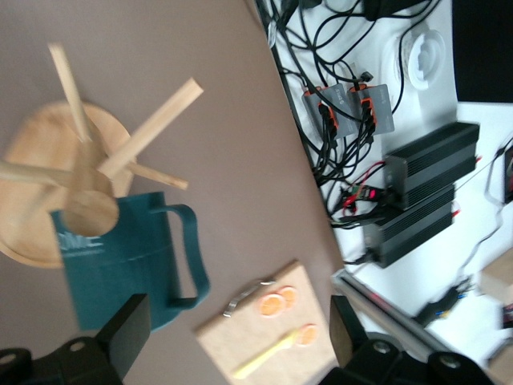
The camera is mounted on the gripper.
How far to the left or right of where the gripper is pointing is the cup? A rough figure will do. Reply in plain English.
8 cm to the left or so.

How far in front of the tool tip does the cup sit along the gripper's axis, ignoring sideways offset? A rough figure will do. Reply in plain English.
The cup is 4 cm ahead.

